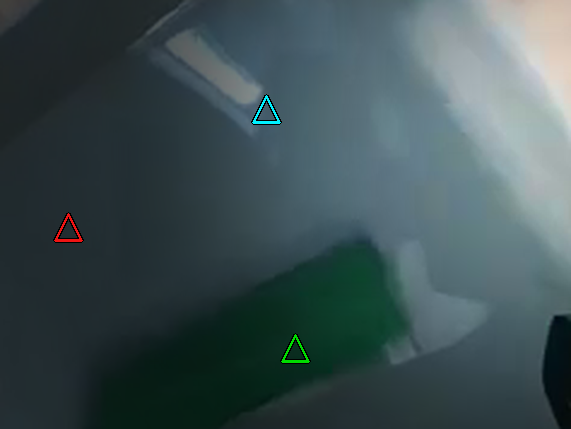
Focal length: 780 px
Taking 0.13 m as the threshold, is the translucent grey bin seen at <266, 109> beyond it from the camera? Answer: Yes.
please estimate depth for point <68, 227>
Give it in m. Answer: 0.189
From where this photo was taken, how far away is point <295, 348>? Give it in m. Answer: 0.168
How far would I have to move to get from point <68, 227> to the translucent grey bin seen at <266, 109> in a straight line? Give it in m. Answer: 0.056
